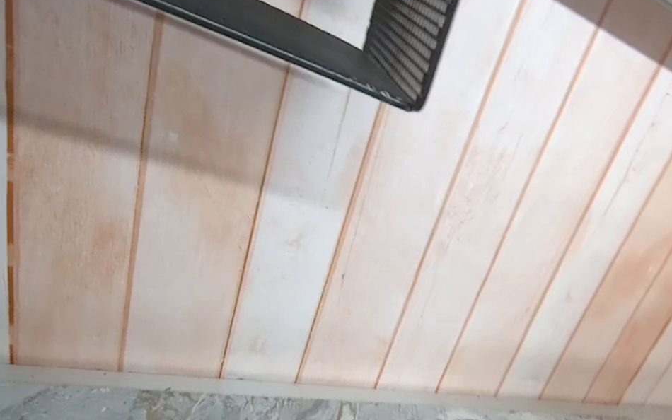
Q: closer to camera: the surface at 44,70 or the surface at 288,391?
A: The surface at 44,70.
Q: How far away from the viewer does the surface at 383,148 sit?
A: 362 mm.
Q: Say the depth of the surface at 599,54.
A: 355 mm.
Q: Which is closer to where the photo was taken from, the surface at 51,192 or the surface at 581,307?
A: The surface at 51,192.
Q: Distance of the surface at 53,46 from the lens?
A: 309 mm.
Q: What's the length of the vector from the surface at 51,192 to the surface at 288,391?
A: 205 mm.
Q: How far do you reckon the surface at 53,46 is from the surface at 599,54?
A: 353 mm.
